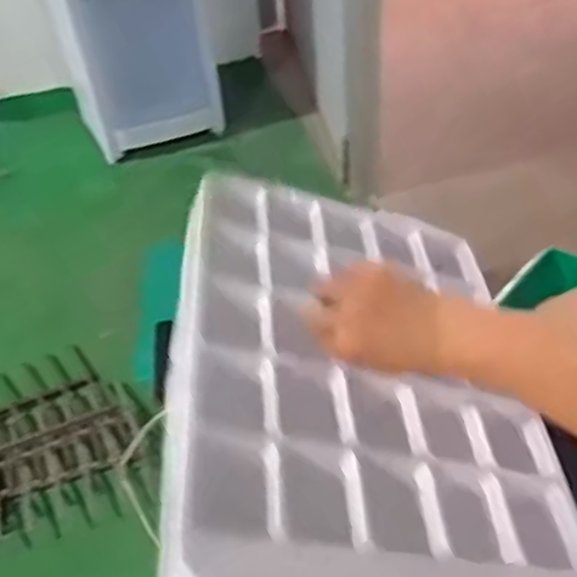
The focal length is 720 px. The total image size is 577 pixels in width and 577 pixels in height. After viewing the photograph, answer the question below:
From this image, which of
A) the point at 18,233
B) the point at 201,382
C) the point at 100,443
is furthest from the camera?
the point at 18,233

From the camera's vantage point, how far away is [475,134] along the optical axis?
6.094 ft

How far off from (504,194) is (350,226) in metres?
0.987

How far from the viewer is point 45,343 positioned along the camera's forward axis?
1.707 meters

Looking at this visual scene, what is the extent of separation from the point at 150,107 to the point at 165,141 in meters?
0.084

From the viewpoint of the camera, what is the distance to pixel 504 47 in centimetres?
214.8

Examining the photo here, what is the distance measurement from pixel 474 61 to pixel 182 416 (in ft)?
5.662

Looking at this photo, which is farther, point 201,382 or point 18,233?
point 18,233

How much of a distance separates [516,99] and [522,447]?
1.436m

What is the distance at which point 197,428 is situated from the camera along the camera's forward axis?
1.660ft

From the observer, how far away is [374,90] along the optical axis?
1.411 m

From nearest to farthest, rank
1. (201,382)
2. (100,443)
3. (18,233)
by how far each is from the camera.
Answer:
(201,382) < (100,443) < (18,233)

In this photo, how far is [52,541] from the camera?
3.346 feet

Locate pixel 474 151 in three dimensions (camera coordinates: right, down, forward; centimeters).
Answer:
(46.3, -32.7, 181.2)

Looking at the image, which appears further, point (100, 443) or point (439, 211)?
point (439, 211)

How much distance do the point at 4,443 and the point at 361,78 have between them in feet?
2.926

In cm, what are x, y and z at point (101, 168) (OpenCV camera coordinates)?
(-42.3, -26.2, 179.2)

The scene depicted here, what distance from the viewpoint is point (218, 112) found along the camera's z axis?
67.82 inches

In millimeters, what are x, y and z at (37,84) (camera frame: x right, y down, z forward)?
(-555, -441, 1795)

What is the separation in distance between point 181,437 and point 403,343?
0.182 m

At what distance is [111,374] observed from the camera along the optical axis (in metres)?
1.242

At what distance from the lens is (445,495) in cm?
52.5
